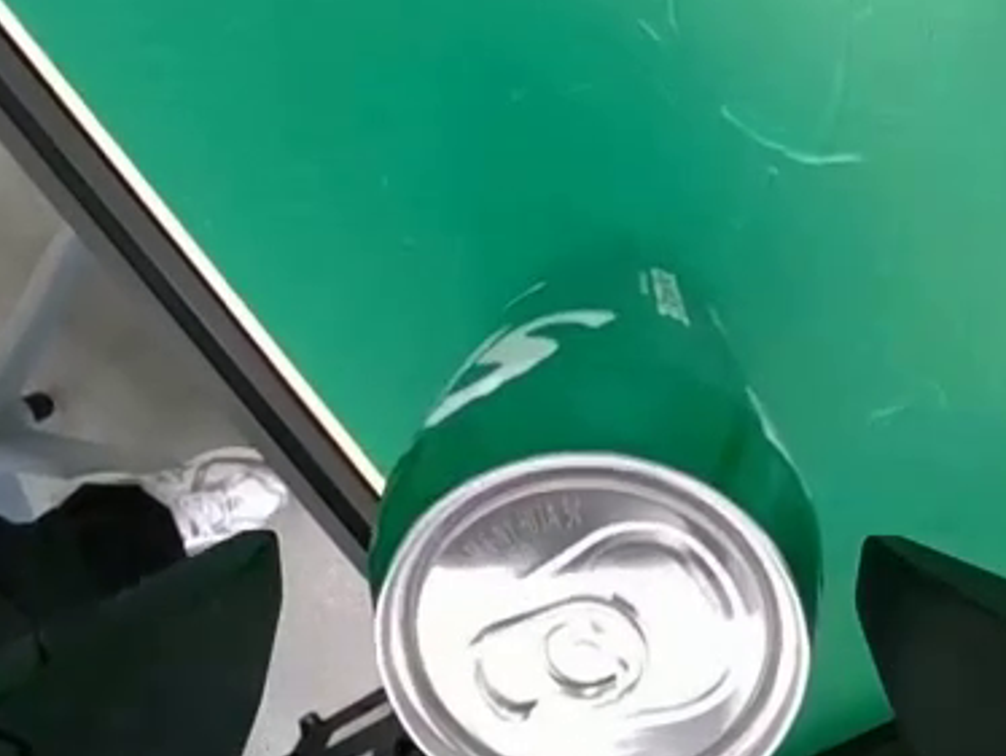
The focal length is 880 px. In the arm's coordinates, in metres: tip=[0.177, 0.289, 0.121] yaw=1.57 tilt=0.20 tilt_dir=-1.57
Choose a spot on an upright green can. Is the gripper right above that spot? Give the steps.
Upright green can: at (606, 539)
Spot straight below the gripper: (577, 570)
Offset right in the picture: about 0.003 m
Offset up in the picture: about 0.005 m
Picture right, in the arm's axes = (cos(yaw), sin(yaw)) = (cos(1.57), sin(1.57)) = (0.001, 1.000)
Picture up, in the arm's axes = (-sin(yaw), cos(yaw)) = (-1.000, 0.001)
Move = offset right * picture right + offset up * picture up = 0.003 * (0.001, 1.000) + 0.005 * (-1.000, 0.001) = (-0.005, 0.003) m
New position = tip + move = (0.177, 0.289) + (-0.005, 0.003) = (0.172, 0.292) m
Distance to move = sqrt((-0.005)^2 + 0.003^2) = 0.006 m
Lined up (within 0.02 m)? 0.006 < 0.02, so yes
